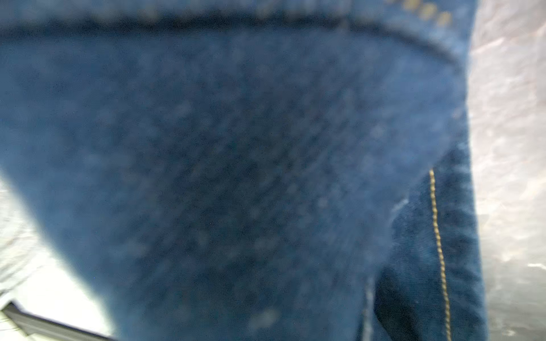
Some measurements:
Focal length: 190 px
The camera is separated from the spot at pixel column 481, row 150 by 3 in.
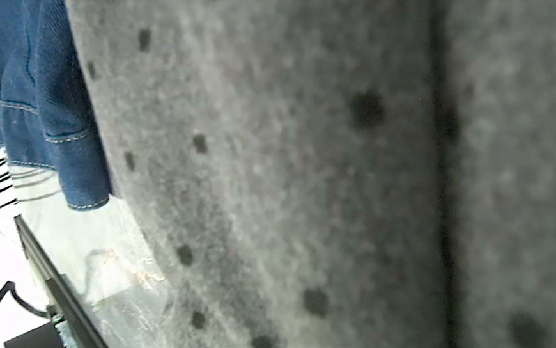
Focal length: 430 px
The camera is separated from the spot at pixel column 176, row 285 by 4 in.
